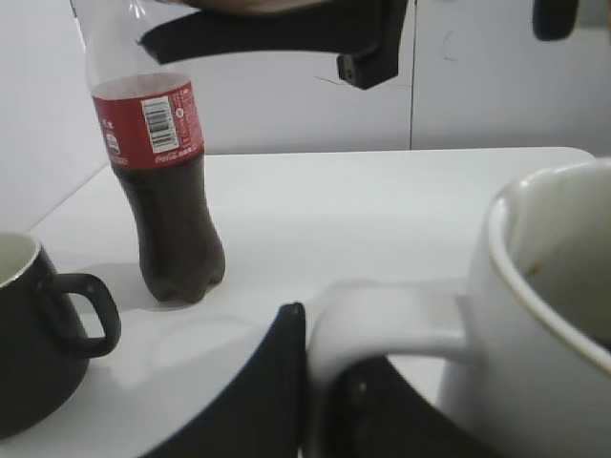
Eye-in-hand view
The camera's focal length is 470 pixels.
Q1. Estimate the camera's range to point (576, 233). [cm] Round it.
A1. 11

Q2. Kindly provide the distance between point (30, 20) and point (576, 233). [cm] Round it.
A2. 54

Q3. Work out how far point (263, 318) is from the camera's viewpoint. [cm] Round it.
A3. 33

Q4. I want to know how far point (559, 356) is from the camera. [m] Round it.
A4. 0.06

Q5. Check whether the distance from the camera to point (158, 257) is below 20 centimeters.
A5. no

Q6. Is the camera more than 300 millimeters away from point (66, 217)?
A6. yes

